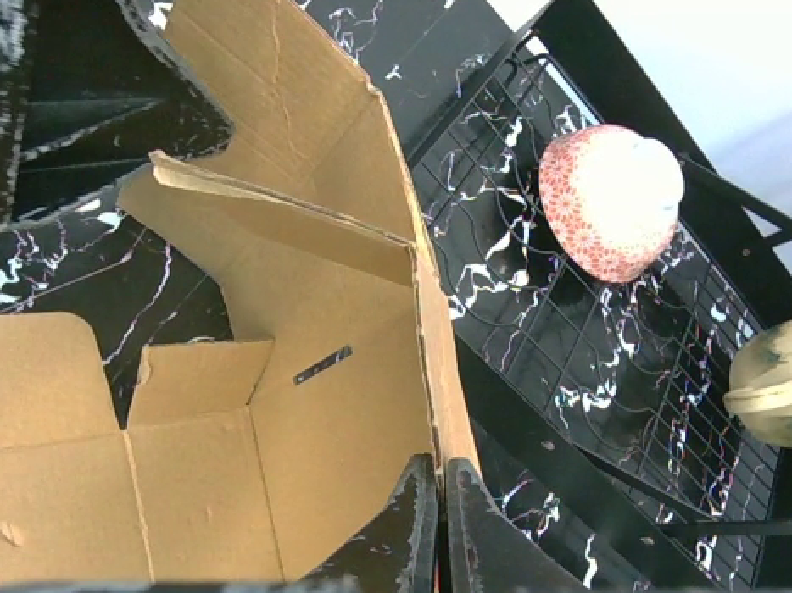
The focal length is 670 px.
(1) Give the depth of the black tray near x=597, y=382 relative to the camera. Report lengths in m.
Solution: Around 0.49 m.
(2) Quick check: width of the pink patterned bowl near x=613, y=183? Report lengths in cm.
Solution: Around 9 cm.
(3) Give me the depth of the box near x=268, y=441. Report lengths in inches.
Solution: Around 12 in.
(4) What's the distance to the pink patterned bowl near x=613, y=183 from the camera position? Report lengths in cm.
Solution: Around 43 cm.
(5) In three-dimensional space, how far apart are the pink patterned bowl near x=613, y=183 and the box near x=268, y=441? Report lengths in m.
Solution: Around 0.28 m.
